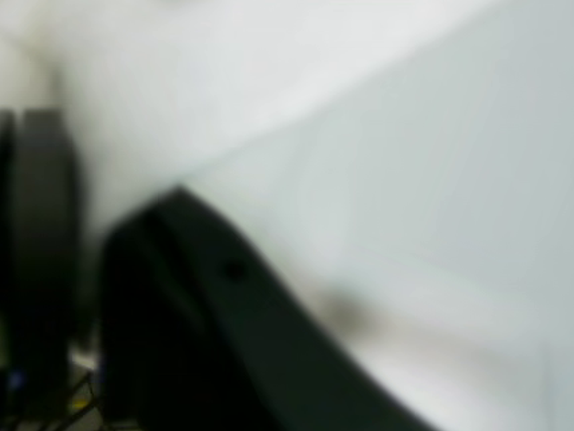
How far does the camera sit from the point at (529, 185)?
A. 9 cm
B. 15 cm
B. 15 cm

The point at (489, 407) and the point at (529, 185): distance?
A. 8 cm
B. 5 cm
B. 5 cm

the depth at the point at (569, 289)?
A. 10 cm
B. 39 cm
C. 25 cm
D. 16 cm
D. 16 cm

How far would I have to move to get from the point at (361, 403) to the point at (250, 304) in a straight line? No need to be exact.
2 cm.

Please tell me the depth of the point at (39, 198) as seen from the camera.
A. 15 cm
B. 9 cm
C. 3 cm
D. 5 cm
B. 9 cm

